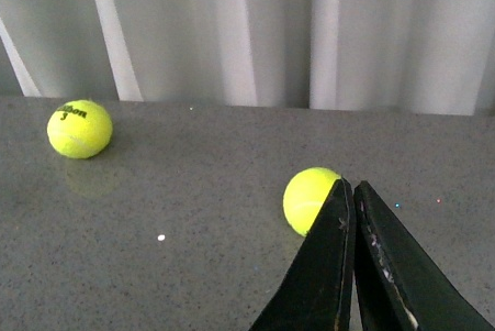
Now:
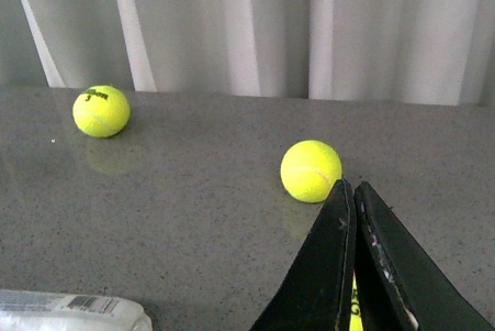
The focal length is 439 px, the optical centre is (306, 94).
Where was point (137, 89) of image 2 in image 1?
[121, 98]
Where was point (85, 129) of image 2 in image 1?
[61, 150]
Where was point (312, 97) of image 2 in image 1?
[314, 106]
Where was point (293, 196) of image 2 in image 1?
[297, 231]
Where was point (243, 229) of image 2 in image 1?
[241, 272]
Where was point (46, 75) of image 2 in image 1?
[20, 83]
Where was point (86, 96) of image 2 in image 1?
[61, 114]
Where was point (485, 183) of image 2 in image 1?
out of view
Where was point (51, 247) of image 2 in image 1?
[20, 300]
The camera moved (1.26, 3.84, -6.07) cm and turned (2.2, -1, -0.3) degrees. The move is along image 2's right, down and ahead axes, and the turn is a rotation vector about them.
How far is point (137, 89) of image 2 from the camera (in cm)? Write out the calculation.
In image 1: (121, 98)
Lens distortion: small
Corrected for the turn = (121, 98) rotated by (-2.2, 1, 0.3) degrees = (130, 114)
Disparity in y = 114 - 89 = 25 px
Pixels from centre = 114 - 94 = 20 px
Depth = (focal length × move down - pixels from centre × move ahead) / disparity = (439 × 3.84 - 20 × (-6.07)) / 25 = (1685.76 - (-121.4)) / 25 = 1807.16 / 25 = 72.3 cm
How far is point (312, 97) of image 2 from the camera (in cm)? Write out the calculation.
In image 1: (314, 106)
Lens distortion: small
Corrected for the turn = (314, 106) rotated by (-2.2, 1, 0.3) degrees = (322, 123)
Disparity in y = 123 - 97 = 26 px
Pixels from centre = 123 - 94 = 29 px
Depth = (focal length × move down - pixels from centre × move ahead) / disparity = (439 × 3.84 - 29 × (-6.07)) / 26 = (1685.76 - (-176.03)) / 26 = 1861.79 / 26 = 71.6 cm
